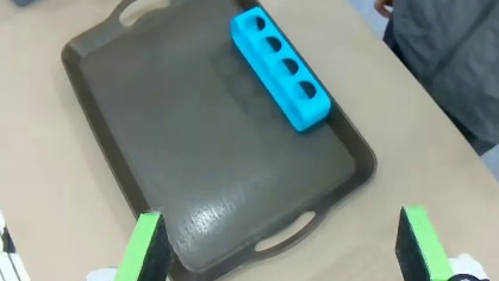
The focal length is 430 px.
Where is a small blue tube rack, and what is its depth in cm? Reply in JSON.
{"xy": [279, 67], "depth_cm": 54.2}
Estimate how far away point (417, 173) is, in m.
0.54
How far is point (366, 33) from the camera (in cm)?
62.6
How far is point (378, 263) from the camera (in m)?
0.49
